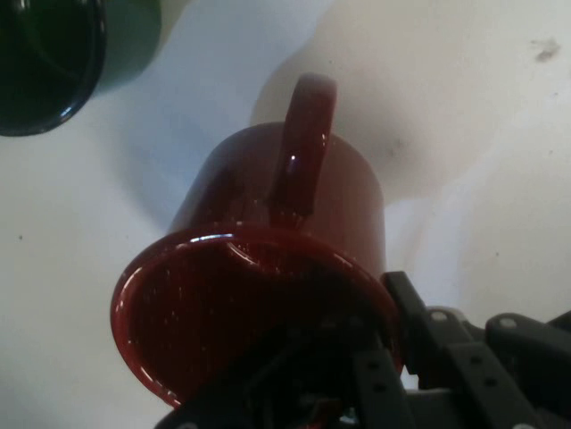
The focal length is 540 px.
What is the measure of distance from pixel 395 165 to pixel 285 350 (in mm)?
166

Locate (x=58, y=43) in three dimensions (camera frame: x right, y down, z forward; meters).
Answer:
(-0.116, -0.087, 0.277)

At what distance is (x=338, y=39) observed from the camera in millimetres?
257

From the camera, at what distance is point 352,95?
0.265 metres

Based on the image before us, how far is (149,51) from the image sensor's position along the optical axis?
10.62 inches

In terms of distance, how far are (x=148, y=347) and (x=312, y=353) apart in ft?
0.219

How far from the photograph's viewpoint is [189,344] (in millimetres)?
197

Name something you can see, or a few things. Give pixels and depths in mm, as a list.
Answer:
- red mug [267, 260]: 237 mm
- dark green mug [45, 58]: 280 mm

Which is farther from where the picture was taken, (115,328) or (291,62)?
(291,62)

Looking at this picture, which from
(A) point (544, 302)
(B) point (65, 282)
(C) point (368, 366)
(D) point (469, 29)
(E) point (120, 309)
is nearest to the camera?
(C) point (368, 366)

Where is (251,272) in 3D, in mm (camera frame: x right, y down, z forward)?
(-15, 25, 235)

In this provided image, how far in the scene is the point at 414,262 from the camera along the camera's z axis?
0.294 metres

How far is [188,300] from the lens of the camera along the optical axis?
0.673 ft

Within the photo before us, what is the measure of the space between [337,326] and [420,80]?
15.8 cm

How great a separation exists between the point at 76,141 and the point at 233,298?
14.0 cm

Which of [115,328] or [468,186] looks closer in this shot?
[115,328]

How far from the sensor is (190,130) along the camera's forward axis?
0.284m

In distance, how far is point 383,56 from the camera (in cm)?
25.7
